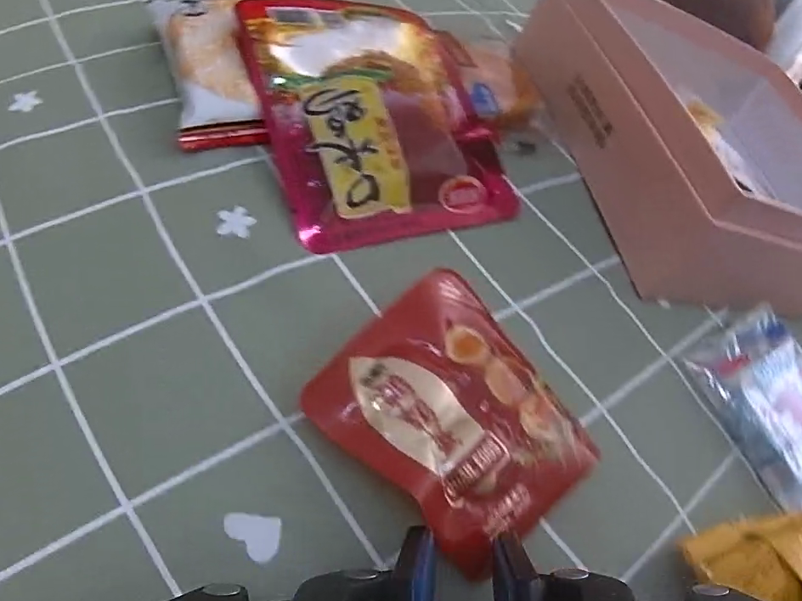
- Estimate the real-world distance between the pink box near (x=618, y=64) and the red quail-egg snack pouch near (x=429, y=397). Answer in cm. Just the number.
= 20.5
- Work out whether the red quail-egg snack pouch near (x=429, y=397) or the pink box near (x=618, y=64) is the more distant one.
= pink box
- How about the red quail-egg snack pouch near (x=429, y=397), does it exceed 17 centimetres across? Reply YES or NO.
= NO.
